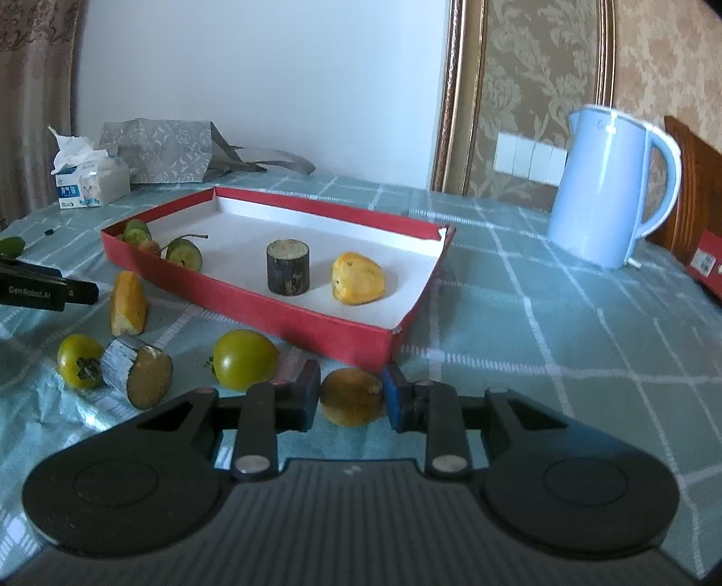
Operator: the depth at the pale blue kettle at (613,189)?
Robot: 35.8 centimetres
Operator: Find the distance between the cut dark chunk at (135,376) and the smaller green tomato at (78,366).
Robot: 4.6 centimetres
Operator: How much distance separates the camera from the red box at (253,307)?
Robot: 20.9 centimetres
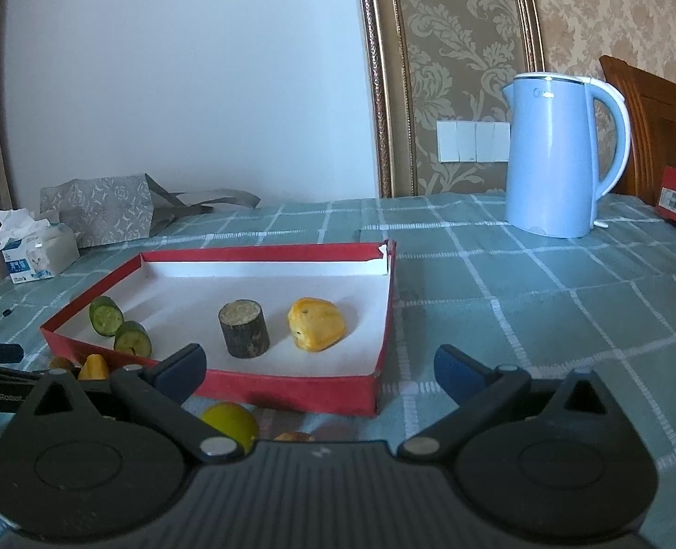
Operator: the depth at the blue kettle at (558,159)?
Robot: 39.1 centimetres
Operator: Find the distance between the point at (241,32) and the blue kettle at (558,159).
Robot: 72.6 centimetres
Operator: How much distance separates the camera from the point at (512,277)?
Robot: 33.8 centimetres
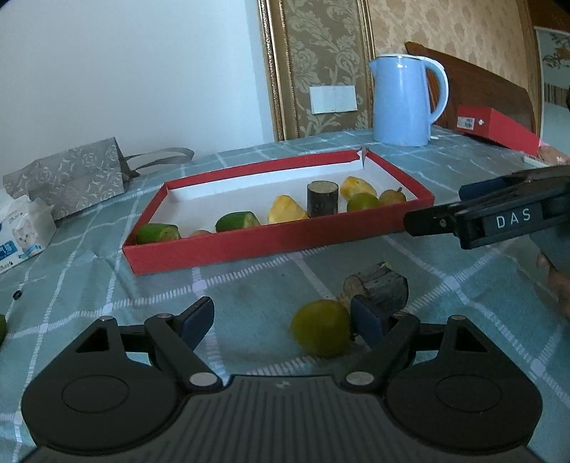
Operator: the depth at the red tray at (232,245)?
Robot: 23.4 centimetres
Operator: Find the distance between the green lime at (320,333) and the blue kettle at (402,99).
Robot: 60.5 centimetres
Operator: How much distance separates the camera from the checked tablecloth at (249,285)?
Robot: 21.6 centimetres
